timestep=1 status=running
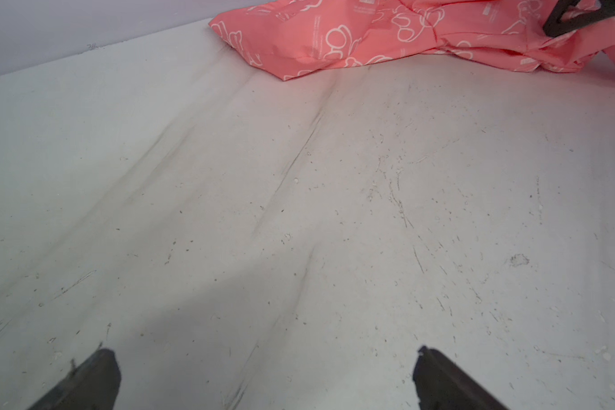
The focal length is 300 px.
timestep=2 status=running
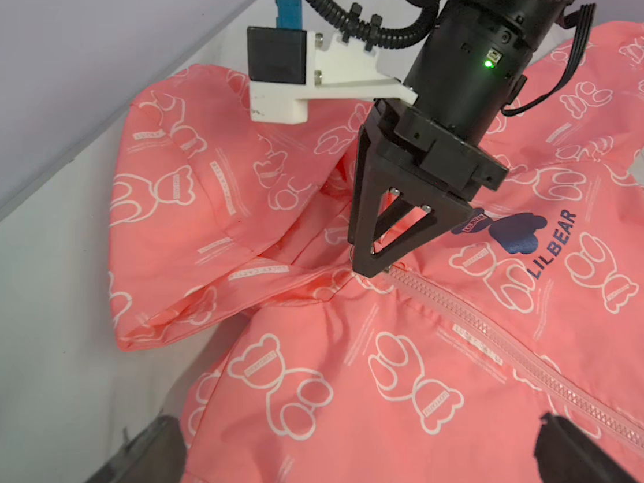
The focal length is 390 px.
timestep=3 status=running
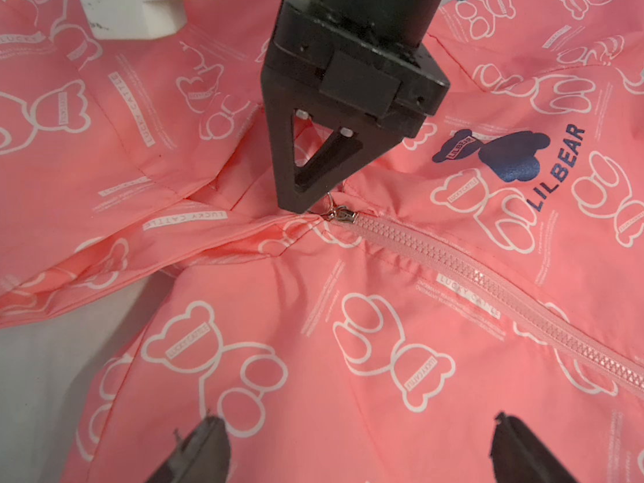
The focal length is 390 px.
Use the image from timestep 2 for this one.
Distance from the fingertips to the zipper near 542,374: 8.9 inches.
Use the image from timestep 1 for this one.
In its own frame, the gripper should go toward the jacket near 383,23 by 5.8 inches right and 3.9 inches up.
